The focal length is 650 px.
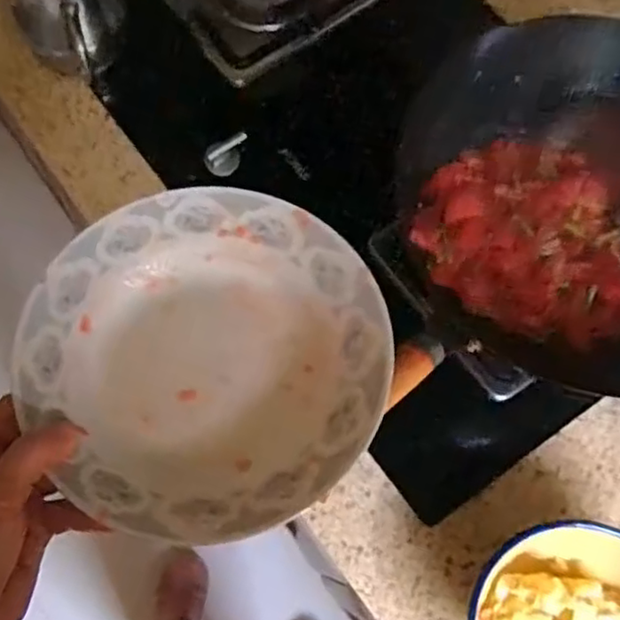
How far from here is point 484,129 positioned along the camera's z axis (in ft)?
2.104

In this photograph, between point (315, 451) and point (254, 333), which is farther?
point (254, 333)

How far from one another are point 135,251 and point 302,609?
41.20 inches

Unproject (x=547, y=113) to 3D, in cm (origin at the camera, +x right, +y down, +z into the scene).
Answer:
(19.9, -16.7, 63.2)

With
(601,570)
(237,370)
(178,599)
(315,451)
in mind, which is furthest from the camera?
(178,599)

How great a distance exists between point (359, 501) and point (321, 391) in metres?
0.285

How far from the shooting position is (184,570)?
1.160 meters

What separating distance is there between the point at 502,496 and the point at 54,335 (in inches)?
17.60

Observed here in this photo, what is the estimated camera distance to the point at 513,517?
61.5 centimetres

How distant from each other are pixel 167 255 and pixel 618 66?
45.1 centimetres

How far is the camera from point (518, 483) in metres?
0.625

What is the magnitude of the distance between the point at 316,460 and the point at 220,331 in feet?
0.323

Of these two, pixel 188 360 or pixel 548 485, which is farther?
pixel 548 485

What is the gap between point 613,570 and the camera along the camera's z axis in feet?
1.923

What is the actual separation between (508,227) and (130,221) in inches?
13.17

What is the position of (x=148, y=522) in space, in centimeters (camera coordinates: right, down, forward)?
(-7.9, 10.5, 30.1)

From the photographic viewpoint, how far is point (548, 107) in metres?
0.632

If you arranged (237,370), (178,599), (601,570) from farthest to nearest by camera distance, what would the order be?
1. (178,599)
2. (601,570)
3. (237,370)

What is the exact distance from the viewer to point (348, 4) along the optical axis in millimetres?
727

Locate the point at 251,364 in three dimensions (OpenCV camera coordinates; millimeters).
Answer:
(-34, 31, 364)

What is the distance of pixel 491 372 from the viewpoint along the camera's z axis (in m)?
0.641

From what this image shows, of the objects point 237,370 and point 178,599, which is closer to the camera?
point 237,370

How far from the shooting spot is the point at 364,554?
0.584 meters
